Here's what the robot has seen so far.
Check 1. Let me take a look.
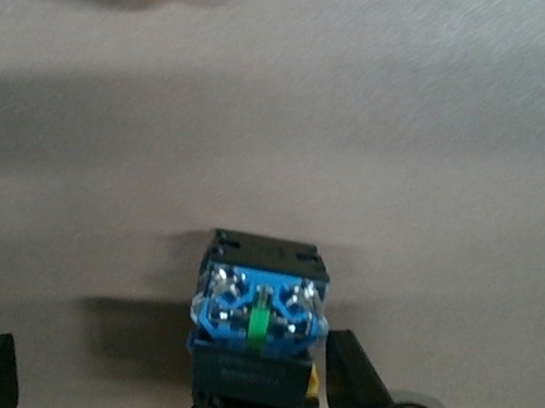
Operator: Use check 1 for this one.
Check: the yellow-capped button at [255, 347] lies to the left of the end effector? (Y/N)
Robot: N
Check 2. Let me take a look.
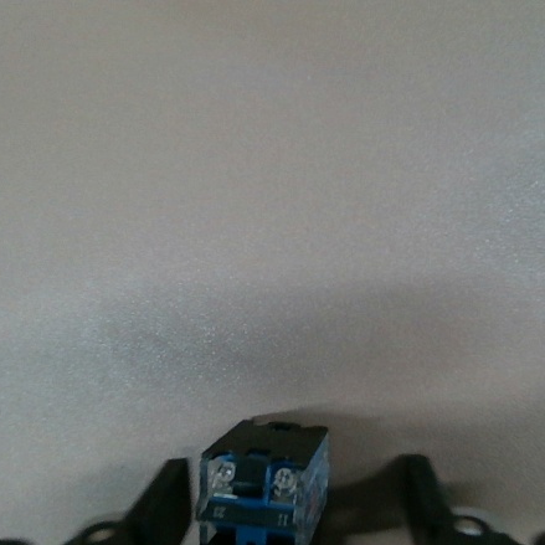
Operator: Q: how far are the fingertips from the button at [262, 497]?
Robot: The button at [262, 497] is 0.040 metres away.
